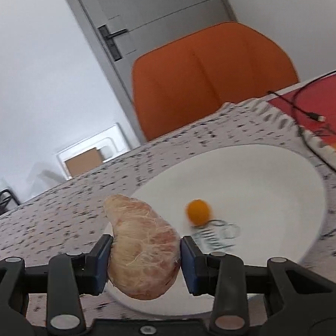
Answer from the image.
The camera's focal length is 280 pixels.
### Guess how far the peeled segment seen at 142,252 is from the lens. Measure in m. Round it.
Approximately 0.11 metres.

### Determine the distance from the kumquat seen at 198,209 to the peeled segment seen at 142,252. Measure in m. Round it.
Approximately 0.15 metres.

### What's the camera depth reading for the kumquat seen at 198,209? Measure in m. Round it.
Approximately 0.26 metres.

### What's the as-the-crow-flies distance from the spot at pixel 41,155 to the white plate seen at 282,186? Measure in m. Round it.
Approximately 1.82 metres.

